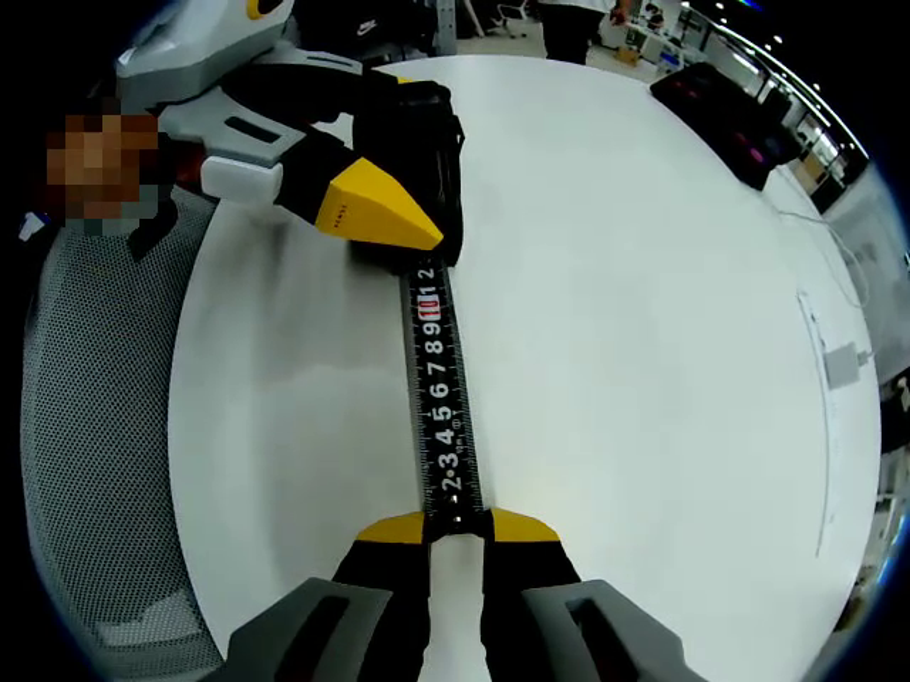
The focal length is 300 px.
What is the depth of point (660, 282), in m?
0.151
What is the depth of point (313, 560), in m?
0.118
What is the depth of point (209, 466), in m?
0.131
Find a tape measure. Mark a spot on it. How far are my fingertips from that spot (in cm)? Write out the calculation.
Where the fingertips would meet: at (467, 499), depth ≈ 12.5 cm
Tape measure: at (441, 411), depth ≈ 12.0 cm
Ahead = object depth − fingertip depth = 12.0 − 12.5 = -0.5 cm
Right of the fingertips ≈ -1.1 cm
Down from the fingertips ≈ -4.2 cm
Total distance = √(ahead² + right² + down²) = √((-0.5)² + (-1.1)² + (-4.2)²) = 4.4 cm
